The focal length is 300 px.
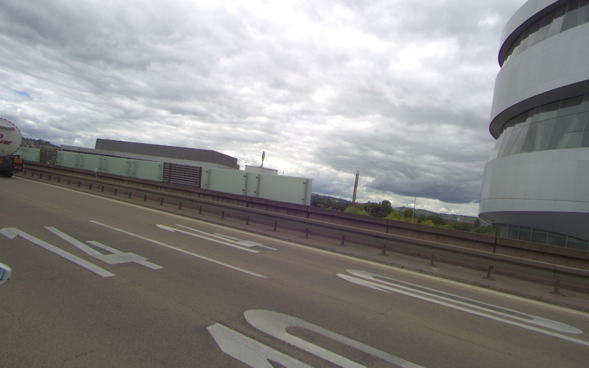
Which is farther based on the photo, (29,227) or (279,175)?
(279,175)

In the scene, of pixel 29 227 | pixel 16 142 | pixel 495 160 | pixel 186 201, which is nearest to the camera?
pixel 29 227

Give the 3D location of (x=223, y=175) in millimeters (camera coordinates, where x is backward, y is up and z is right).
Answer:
(-13917, 751, -3343)

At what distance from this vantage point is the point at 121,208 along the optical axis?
1199cm

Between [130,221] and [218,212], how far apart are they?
478 centimetres

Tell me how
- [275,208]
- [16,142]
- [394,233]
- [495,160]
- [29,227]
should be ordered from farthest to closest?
[495,160] > [16,142] > [275,208] > [394,233] > [29,227]

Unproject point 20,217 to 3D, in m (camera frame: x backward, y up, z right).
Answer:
(-7.61, -0.61, -6.92)

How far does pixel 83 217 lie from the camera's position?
8.78 meters

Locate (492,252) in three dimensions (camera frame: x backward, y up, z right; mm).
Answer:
(-8448, -1627, 5492)

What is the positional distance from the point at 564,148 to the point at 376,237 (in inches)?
1539

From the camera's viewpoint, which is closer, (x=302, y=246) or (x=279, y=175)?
(x=302, y=246)

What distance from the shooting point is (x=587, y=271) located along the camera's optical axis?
21.1ft

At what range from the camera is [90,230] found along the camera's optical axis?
283 inches

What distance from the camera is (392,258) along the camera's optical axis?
8672mm

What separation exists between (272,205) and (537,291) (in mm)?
8578

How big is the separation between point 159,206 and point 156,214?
2254mm

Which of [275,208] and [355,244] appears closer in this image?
[355,244]

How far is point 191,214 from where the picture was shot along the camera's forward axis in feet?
41.5

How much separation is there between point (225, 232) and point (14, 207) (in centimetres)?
608

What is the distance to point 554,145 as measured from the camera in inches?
1414

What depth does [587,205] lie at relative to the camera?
106 ft

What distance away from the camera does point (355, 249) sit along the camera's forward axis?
30.3 ft

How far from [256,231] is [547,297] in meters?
7.84
